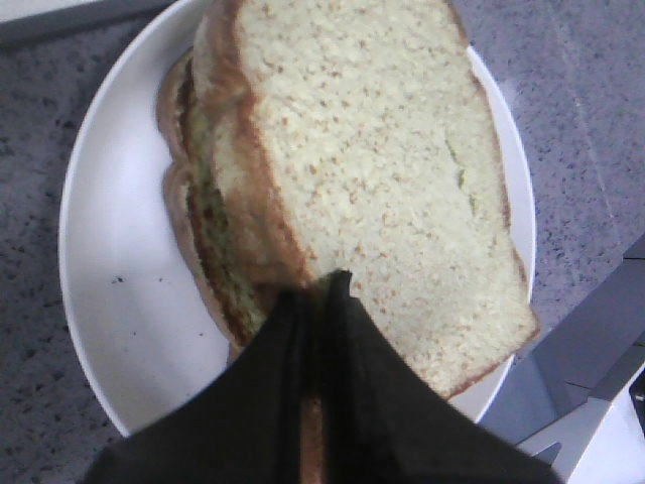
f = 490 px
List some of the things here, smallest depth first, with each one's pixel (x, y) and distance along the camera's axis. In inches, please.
1. bread sandwich: [307, 140], 5.1 in
2. white plate: [145, 342], 6.0 in

